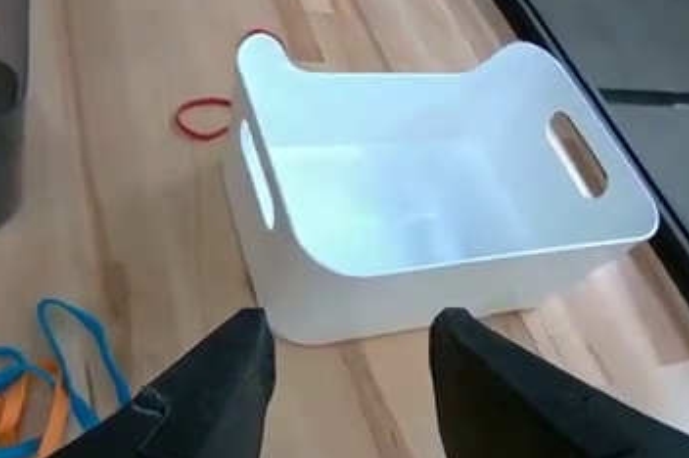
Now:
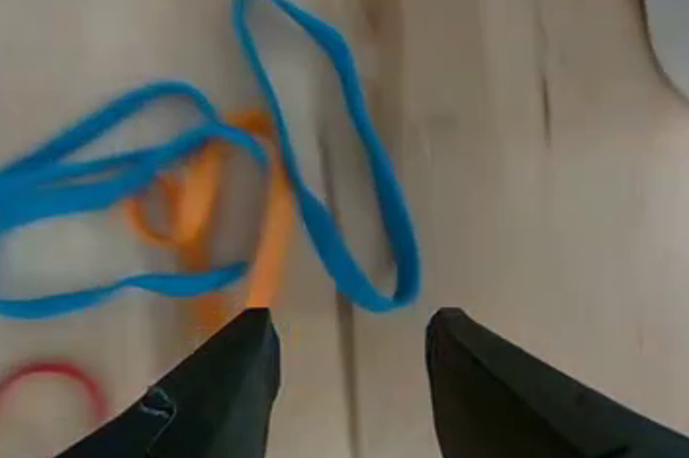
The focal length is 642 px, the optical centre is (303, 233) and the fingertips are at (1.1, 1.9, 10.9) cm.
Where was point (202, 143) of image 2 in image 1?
[18, 375]
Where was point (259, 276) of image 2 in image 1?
[45, 446]
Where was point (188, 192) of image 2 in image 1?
[7, 404]
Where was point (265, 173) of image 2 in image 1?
[53, 390]
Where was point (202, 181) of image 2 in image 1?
[16, 397]
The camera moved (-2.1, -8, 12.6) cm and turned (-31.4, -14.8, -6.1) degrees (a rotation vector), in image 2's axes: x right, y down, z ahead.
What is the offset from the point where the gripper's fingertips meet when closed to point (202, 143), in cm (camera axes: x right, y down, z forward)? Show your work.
In image 1: (18, 375)
Lens distortion: small
Without the rotation = (18, 375) rotated by (31.4, 14.8, 6.1) degrees = (201, -8)
Parallax in y = -8 - 143 = -151 px
Pixels from centre = -8 - 233 = -241 px
Depth = (focal length × move down - pixels from centre × move ahead) / parallax = (642 × (-8) - (-241) × 12.6) / (-151) = (-5136 - (-3036.6)) / (-151) = -2099.4 / (-151) = 13.9 cm
Right of the camera = (x - centre x) × depth / focal length = (202 - 303) × 13.9 / 642 = -2.2 cm
Down from the camera = (y - centre y) × depth / focal length = (143 - 233) × 13.9 / 642 = -1.9 cm
Offset = (right, down, depth) - fingertips = (-2.2, -1.9, 13.9) - (1.1, 1.9, 10.9) = (-3.3, -3.8, 3.0) cm
Would closing now pinch that exact spot? no
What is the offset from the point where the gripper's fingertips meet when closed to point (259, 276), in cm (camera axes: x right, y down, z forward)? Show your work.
In image 1: (45, 446)
Lens distortion: small
Without the rotation = (45, 446) rotated by (31.4, 14.8, 6.1) degrees = (228, 63)
Parallax in y = 63 - 276 = -213 px
Pixels from centre = 63 - 233 = -170 px
Depth = (focal length × move down - pixels from centre × move ahead) / parallax = (642 × (-8) - (-170) × 12.6) / (-213) = (-5136 - (-2142)) / (-213) = -2994 / (-213) = 14.1 cm
Right of the camera = (x - centre x) × depth / focal length = (259 - 303) × 14.1 / 642 = -1.0 cm
Down from the camera = (y - centre y) × depth / focal length = (276 - 233) × 14.1 / 642 = 0.9 cm
Offset = (right, down, depth) - fingertips = (-1.0, 0.9, 14.1) - (1.1, 1.9, 10.9) = (-2.1, -1.0, 3.2) cm
Would closing now pinch that exact spot? no
